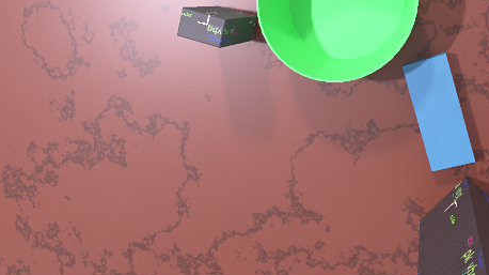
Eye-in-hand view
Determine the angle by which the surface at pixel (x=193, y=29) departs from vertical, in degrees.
90
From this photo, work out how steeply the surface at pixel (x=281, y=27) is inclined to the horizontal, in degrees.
78
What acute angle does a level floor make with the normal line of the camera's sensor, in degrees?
68
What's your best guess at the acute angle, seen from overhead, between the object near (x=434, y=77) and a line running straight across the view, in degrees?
71
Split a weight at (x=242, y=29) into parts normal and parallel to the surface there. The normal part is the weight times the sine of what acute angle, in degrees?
0
